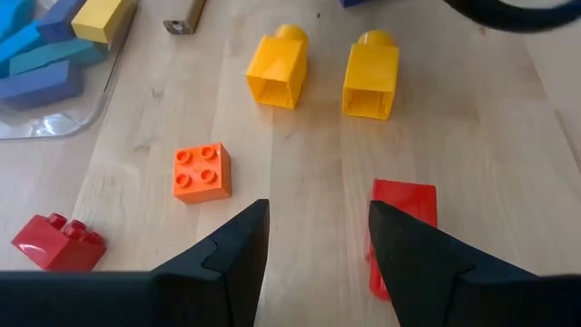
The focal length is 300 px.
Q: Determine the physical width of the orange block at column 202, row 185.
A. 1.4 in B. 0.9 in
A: A
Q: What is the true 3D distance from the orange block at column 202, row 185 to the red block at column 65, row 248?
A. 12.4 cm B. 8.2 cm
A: B
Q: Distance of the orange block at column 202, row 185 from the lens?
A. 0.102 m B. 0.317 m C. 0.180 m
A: C
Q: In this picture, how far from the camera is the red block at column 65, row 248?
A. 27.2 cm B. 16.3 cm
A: B
